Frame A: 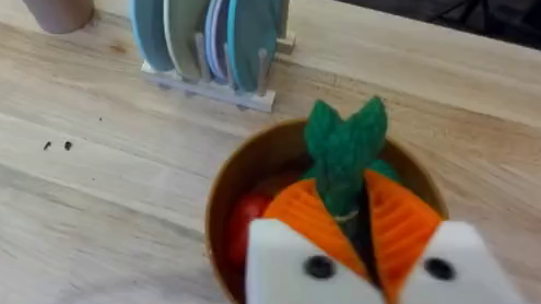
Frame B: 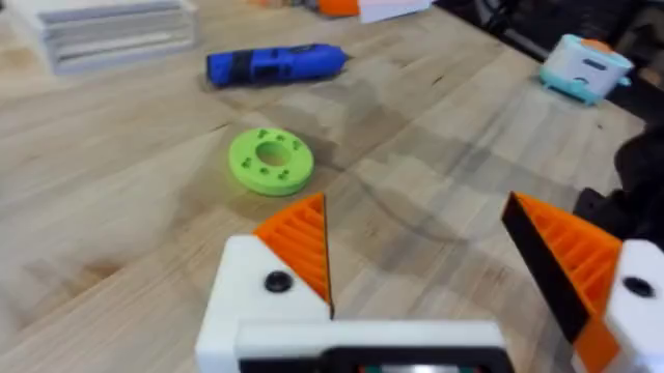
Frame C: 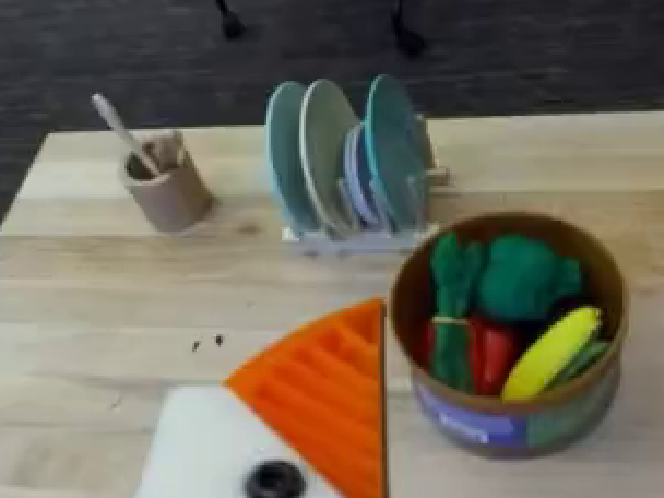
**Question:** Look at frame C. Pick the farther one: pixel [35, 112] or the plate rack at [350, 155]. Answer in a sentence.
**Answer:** It's pixel [35, 112].

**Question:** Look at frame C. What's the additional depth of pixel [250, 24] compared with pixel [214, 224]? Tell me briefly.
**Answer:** Just about 177.5cm.

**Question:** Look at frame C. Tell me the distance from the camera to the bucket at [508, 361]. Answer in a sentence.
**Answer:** That's 49.2cm.

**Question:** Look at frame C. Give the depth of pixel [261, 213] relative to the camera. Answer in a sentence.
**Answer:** I'd estimate 69.1cm.

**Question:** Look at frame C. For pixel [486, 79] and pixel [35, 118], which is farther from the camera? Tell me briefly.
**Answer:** pixel [35, 118]

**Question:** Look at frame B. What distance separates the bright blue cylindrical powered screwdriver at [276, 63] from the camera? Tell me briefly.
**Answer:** Around 49.3cm.

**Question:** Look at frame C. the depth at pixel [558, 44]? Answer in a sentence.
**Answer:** Its depth is about 204.7cm.

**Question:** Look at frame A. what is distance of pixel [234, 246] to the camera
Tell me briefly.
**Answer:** 26.2cm from the camera.

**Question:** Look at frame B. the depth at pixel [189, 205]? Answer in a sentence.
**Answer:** Its depth is about 35.2cm.

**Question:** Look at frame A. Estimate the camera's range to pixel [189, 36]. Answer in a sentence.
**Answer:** Pixel [189, 36] sits about 31.5cm away.

